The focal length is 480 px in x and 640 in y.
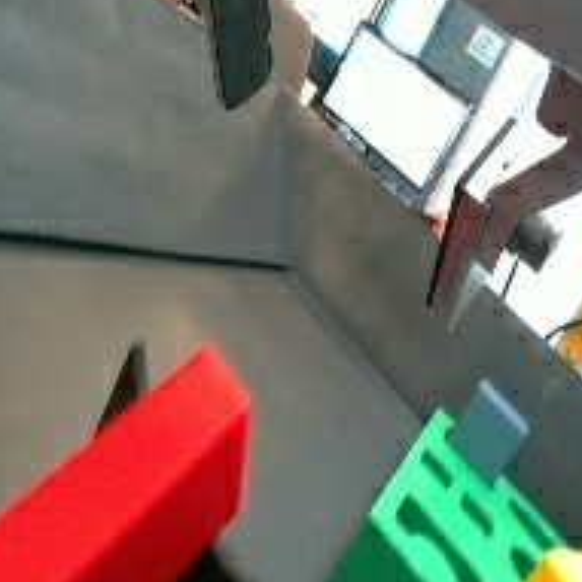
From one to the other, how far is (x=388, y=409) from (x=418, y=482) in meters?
0.19

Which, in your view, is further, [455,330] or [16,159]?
[455,330]

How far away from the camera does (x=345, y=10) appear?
4.49 metres

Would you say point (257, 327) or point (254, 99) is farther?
point (254, 99)

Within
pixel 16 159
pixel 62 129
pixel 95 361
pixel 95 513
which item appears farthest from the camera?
pixel 62 129

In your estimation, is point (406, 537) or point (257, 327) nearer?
point (406, 537)

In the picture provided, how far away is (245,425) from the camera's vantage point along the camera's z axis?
0.513ft

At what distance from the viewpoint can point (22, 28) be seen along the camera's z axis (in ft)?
1.18

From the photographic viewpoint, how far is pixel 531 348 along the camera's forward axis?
1.744 feet

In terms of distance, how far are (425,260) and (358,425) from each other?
0.20 m

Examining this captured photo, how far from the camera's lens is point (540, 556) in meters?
0.39

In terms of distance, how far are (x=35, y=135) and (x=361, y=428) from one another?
34.2 cm

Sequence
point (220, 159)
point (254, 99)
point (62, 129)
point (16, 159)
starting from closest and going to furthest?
point (16, 159)
point (62, 129)
point (220, 159)
point (254, 99)

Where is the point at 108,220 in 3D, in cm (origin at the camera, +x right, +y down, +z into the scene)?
(-15.5, -4.5, 40.9)

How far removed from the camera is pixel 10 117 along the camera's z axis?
0.35m

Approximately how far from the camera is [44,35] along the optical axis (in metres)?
0.38

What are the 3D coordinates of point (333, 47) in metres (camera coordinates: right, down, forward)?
(0.417, -1.783, 4.547)

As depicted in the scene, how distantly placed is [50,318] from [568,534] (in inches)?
20.31

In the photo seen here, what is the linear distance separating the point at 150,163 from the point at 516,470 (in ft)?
1.51

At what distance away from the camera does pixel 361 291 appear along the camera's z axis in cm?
62.0

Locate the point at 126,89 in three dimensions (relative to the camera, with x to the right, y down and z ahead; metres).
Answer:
(-0.152, -0.140, 0.441)

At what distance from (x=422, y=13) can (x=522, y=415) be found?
14.040ft

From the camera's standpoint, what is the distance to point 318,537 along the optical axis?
328 millimetres
